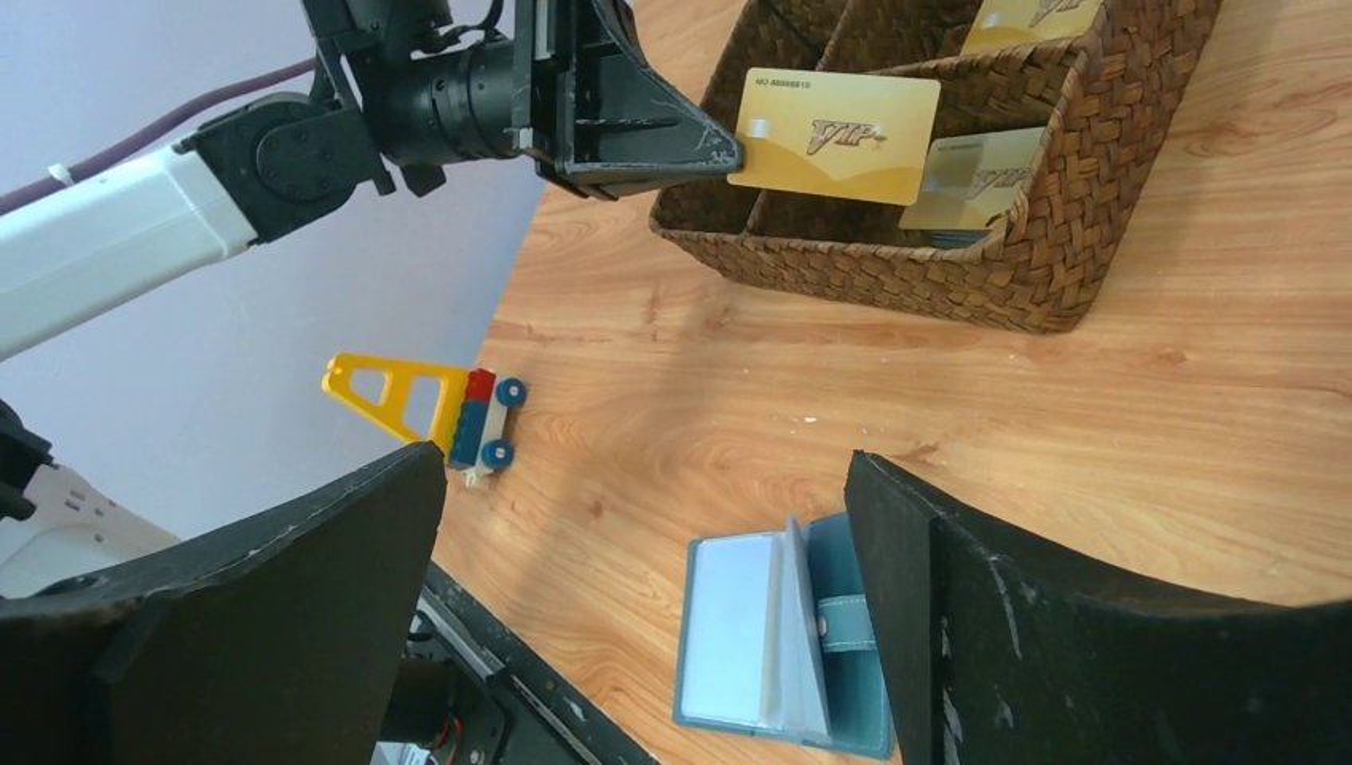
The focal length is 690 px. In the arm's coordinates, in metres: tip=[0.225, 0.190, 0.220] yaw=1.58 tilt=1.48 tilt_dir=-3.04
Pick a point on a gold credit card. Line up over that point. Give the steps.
Gold credit card: at (833, 128)
Spot straight below the gripper: (1039, 618)
Offset right in the image ≈ 0.010 m, after correcting for the viewing angle (in raw pixels, the point is left of the landing spot)
Offset up in the image ≈ 0.193 m
Image right, in the arm's axes = (cos(yaw), sin(yaw)) = (cos(1.58), sin(1.58)) = (-0.009, 1.000)
Image up, in the arm's axes = (-sin(yaw), cos(yaw)) = (-1.000, -0.009)
Move = offset right × image right + offset up × image up = 0.010 × (-0.009, 1.000) + 0.193 × (-1.000, -0.009) = (-0.193, 0.008) m
Goal = tip + move = (0.225, 0.190) + (-0.193, 0.008) = (0.032, 0.198) m
Distance to move = √((-0.193)² + 0.008²) = 0.193 m
Lined up before moving (within 0.02 m)? 0.193 ≥ 0.02, so no
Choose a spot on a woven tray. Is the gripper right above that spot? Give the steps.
Woven tray: at (1096, 86)
Spot straight below the gripper: (1039, 618)
Offset right in the image ≈ 0.099 m
Offset up in the image ≈ 0.170 m
Image right, in the arm's axes = (cos(yaw), sin(yaw)) = (cos(1.58), sin(1.58)) = (-0.009, 1.000)
Image up, in the arm's axes = (-sin(yaw), cos(yaw)) = (-1.000, -0.009)
Move = offset right × image right + offset up × image up = 0.099 × (-0.009, 1.000) + 0.170 × (-1.000, -0.009) = (-0.171, 0.097) m
Goal = tip + move = (0.225, 0.190) + (-0.171, 0.097) = (0.054, 0.287) m
Distance to move = √((-0.171)² + 0.097²) = 0.197 m
Lined up (within 0.02 m)? 0.197 ≥ 0.02, so no
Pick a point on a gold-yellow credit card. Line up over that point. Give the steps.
Gold-yellow credit card: at (978, 166)
Spot straight below the gripper: (1039, 618)
Offset right in the image ≈ 0.041 m, after correcting for the viewing angle (in raw pixels, the point is left of the landing spot)
Offset up in the image ≈ 0.205 m
Image right, in the arm's axes = (cos(yaw), sin(yaw)) = (cos(1.58), sin(1.58)) = (-0.009, 1.000)
Image up, in the arm's axes = (-sin(yaw), cos(yaw)) = (-1.000, -0.009)
Move = offset right × image right + offset up × image up = 0.041 × (-0.009, 1.000) + 0.205 × (-1.000, -0.009) = (-0.205, 0.039) m
Goal = tip + move = (0.225, 0.190) + (-0.205, 0.039) = (0.020, 0.229) m
Distance to move = √((-0.205)² + 0.039²) = 0.209 m
Lined up before moving (within 0.02 m)? 0.209 ≥ 0.02, so no
